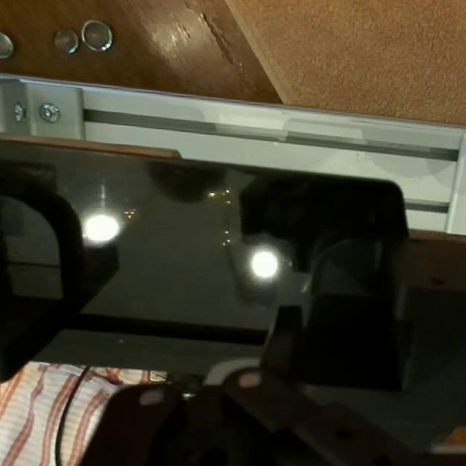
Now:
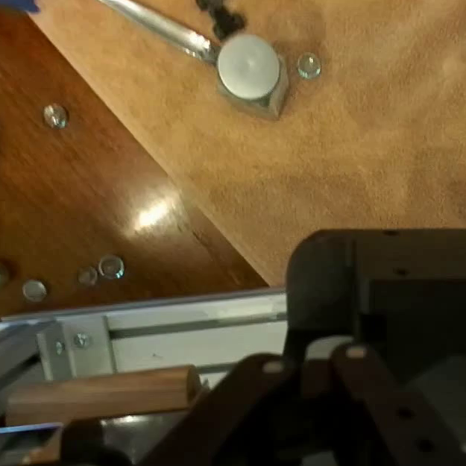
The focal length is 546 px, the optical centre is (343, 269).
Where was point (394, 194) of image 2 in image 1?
[457, 19]
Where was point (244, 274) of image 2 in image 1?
[257, 82]
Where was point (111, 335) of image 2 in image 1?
[85, 115]
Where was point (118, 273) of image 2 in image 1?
[105, 45]
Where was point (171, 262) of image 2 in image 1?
[171, 46]
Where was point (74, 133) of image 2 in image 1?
out of view
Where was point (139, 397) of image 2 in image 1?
hidden
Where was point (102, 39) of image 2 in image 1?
out of view
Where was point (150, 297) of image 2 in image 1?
[138, 86]
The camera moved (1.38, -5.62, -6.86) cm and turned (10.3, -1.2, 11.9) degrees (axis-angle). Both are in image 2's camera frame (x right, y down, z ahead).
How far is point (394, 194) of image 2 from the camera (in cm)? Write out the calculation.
In image 1: (457, 19)
Lens distortion: small
With the camera's turn undone = (457, 19) rotated by (-10.3, 1.2, -11.9) degrees = (420, 111)
Shift in y = 111 - 194 = -83 px
Pixels from centre = 111 - 269 = -158 px
Depth = (focal length · move down - pixels from centre · move ahead) / shift = (546 · (-5.62) - (-158) · (-6.86)) / (-83) = (-3068.52 - 1083.88) / (-83) = -4152.4 / (-83) = 50.0 cm
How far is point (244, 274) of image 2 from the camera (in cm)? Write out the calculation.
In image 1: (257, 82)
Lens distortion: small
With the camera's turn undone = (257, 82) rotated by (-10.3, 1.2, -11.9) degrees = (247, 205)
Shift in y = 205 - 274 = -69 px
Pixels from centre = 205 - 269 = -64 px
Depth = (focal length · move down - pixels from centre · move ahead) / shift = (546 · (-5.62) - (-64) · (-6.86)) / (-69) = (-3068.52 - 439.04) / (-69) = -3507.56 / (-69) = 50.8 cm
